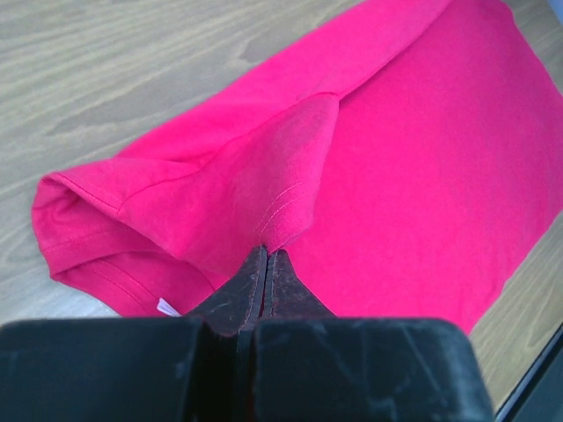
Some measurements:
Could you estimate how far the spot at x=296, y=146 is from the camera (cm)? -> 22.9 centimetres
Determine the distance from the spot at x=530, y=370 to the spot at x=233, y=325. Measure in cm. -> 46.9 centimetres
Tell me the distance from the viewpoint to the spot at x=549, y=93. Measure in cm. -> 50.8 centimetres
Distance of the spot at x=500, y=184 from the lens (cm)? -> 43.3 centimetres
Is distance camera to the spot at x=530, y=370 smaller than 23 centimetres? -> No
